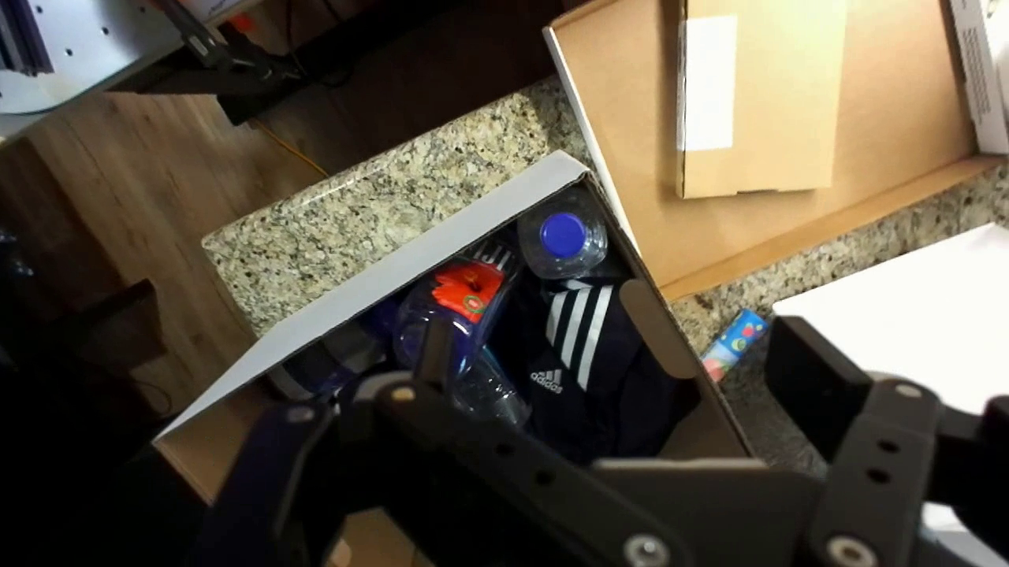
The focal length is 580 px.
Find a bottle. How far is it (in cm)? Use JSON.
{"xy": [562, 229], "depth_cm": 37.8}
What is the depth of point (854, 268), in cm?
68.7
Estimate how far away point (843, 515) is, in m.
0.076
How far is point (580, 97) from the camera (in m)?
0.589
